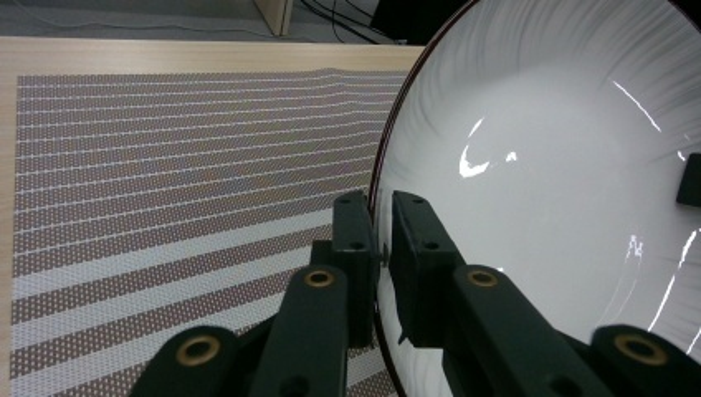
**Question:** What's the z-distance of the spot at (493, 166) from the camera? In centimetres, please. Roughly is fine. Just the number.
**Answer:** 16

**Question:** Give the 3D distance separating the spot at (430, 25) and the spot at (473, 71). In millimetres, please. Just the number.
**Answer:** 1348

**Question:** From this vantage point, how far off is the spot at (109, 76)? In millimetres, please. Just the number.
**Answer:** 259

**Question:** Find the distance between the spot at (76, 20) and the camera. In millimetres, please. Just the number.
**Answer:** 1231

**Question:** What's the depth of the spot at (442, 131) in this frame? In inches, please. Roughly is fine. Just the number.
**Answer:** 6

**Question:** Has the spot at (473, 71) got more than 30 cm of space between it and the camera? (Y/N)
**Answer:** N

